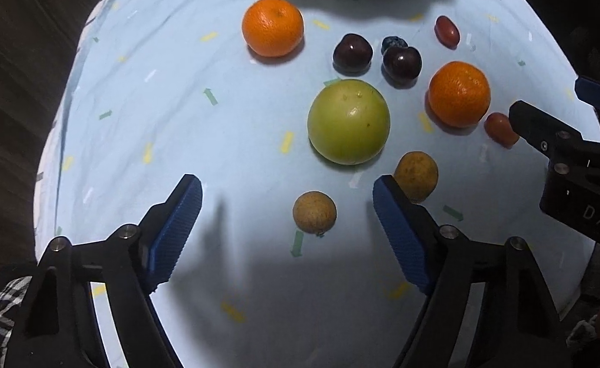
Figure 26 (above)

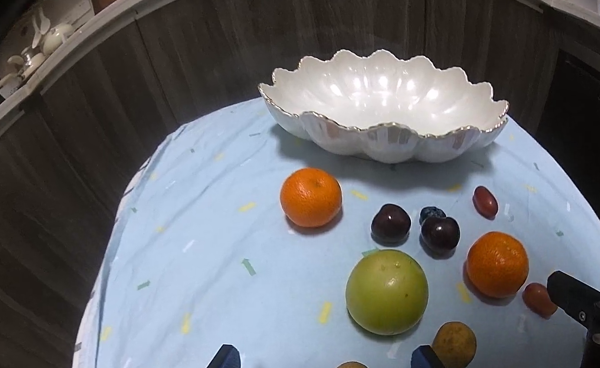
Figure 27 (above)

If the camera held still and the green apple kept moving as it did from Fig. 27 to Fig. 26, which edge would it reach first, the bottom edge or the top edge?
The top edge.
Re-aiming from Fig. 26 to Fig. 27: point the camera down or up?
Up.
